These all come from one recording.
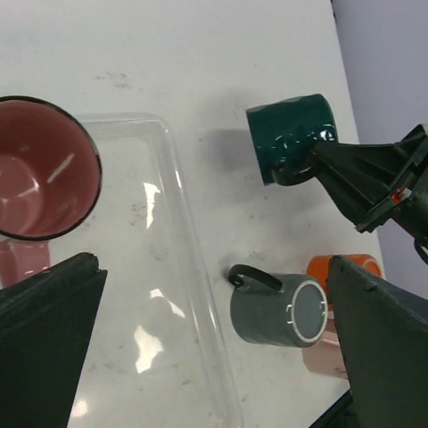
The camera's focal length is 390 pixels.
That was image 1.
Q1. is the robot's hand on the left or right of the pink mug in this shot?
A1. right

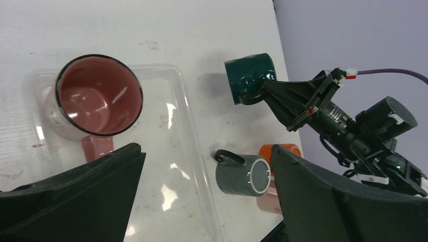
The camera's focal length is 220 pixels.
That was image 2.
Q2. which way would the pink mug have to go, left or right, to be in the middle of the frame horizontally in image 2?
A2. right

